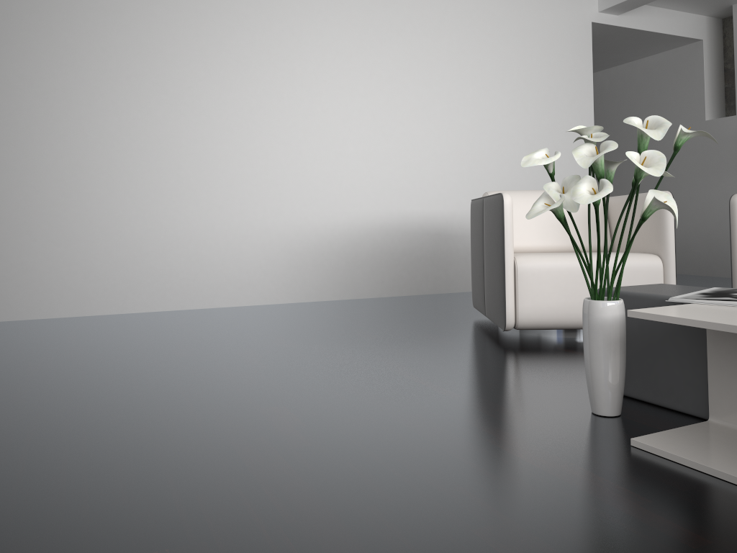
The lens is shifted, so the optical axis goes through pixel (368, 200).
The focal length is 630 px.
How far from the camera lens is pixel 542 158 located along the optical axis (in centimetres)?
171

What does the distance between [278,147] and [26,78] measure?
155 centimetres

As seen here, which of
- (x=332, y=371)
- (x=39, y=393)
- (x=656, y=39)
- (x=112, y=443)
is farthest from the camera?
(x=656, y=39)

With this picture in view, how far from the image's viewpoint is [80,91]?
3796 mm

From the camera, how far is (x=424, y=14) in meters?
4.81

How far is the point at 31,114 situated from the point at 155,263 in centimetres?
112

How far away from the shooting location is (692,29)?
19.8ft

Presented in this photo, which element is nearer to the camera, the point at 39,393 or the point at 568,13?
the point at 39,393

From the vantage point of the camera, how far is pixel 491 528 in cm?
109

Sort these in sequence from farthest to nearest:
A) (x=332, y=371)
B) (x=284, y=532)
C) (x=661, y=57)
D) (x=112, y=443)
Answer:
(x=661, y=57)
(x=332, y=371)
(x=112, y=443)
(x=284, y=532)

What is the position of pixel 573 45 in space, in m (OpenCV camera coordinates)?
(1.75, -1.32, 5.41)

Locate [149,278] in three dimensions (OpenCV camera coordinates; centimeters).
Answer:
(-135, 48, 392)

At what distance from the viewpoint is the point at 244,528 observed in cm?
110

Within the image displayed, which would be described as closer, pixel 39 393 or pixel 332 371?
pixel 39 393

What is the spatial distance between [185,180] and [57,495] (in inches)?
115

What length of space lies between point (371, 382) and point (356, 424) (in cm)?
44

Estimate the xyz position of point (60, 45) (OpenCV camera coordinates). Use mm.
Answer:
(-1830, -917, 3760)

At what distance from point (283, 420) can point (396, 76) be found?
3.38 m

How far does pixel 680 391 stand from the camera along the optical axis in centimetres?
172

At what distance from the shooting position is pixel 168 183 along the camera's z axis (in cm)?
399

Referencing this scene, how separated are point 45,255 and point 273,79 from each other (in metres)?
1.78

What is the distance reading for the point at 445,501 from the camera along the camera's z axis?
1194mm

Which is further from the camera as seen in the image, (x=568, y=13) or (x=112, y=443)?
(x=568, y=13)
